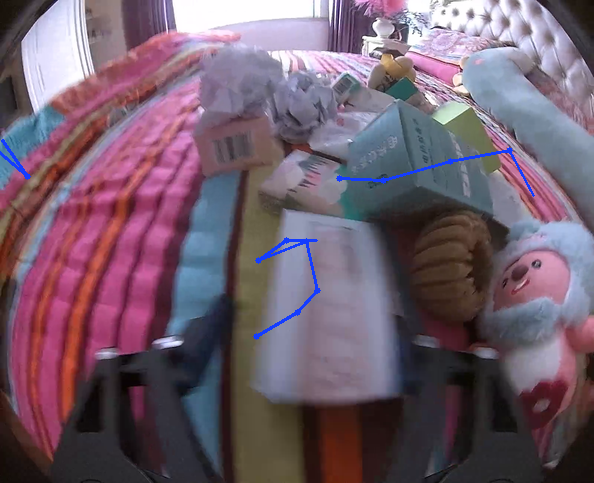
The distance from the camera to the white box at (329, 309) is eight centimetres.
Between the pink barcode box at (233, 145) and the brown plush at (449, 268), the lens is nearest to the brown plush.
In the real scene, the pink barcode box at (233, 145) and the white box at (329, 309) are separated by fifteen centimetres, point to point.
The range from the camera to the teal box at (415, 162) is eight centimetres.
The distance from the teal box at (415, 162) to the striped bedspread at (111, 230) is twenty-two centimetres.
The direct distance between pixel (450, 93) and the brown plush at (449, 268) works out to seventy-three centimetres.
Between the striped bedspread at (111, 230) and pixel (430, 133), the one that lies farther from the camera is the striped bedspread at (111, 230).
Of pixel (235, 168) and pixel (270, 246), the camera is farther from pixel (235, 168).
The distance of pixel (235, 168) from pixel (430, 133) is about fifteen centimetres.
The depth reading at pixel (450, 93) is forty-seven centimetres.
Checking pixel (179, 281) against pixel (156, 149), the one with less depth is pixel (179, 281).
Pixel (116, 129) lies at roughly thirty centimetres from the camera.
